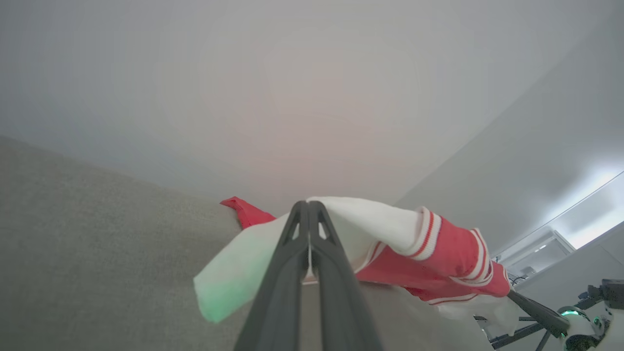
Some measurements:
[INFO] the surface at (117, 311) depth estimate: 172 mm
[INFO] the surface at (319, 142) depth value: 509 mm
[INFO] lens-to-surface at (74, 186) distance: 221 mm
[INFO] the surface at (160, 95) camera distance: 381 mm
[INFO] distant one of the surface at (380, 183), the surface at (184, 298): the surface at (380, 183)
